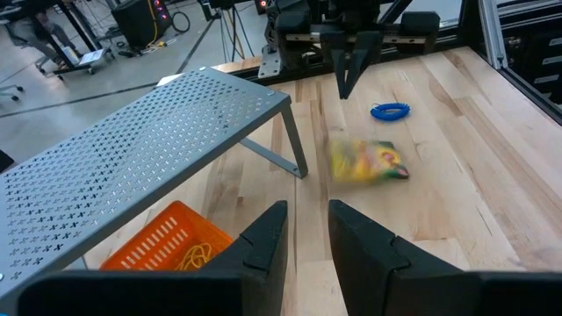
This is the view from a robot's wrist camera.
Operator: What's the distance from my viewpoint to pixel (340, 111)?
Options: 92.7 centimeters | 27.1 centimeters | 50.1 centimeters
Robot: 50.1 centimeters
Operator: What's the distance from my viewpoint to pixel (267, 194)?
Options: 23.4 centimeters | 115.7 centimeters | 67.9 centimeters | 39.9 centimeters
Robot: 39.9 centimeters
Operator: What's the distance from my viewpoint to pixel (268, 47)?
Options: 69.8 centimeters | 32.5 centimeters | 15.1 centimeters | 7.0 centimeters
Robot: 69.8 centimeters
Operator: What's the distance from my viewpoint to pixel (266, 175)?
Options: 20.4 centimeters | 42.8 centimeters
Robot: 42.8 centimeters
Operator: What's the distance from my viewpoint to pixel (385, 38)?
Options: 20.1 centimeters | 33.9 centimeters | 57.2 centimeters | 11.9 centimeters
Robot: 33.9 centimeters
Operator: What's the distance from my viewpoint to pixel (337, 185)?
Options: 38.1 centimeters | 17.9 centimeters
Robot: 38.1 centimeters
